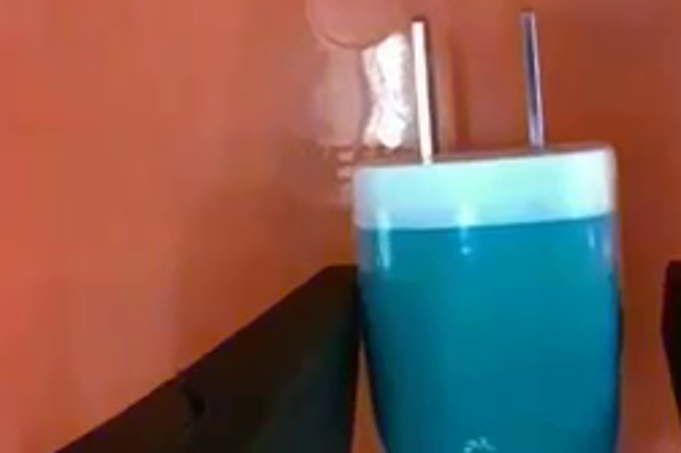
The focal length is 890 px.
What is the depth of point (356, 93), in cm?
12.6
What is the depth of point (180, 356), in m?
0.13
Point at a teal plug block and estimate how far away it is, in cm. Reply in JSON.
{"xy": [489, 310], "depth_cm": 9.3}
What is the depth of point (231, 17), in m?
0.12
